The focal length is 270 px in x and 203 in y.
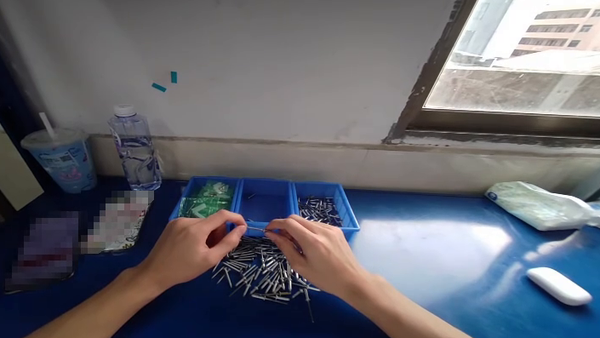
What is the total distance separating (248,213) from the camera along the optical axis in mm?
494

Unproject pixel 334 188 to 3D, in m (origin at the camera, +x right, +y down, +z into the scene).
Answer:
(0.062, 0.047, 0.541)

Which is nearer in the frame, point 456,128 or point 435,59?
point 435,59

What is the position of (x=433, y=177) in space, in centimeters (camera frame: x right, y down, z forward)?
(29.3, 2.1, 65.9)

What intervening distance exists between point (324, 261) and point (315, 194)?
0.23m

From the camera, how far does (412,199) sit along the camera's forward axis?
629 mm

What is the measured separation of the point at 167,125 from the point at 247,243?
320 millimetres

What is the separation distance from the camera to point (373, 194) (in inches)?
24.83

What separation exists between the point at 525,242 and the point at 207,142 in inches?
24.05

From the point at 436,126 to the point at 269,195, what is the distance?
1.307 feet

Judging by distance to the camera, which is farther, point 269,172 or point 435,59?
point 269,172

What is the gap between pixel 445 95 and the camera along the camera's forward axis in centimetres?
55.1

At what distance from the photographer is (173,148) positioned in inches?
20.15

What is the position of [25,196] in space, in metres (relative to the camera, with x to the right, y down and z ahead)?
(-0.549, 0.076, 0.469)

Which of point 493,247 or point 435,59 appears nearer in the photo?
point 435,59

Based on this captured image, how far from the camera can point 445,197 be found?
0.66m

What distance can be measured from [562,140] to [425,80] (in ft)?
1.18

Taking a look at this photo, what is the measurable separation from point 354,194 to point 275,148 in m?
0.23

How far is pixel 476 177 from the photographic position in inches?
26.49

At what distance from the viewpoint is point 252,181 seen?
1.700ft

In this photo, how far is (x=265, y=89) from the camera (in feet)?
1.52
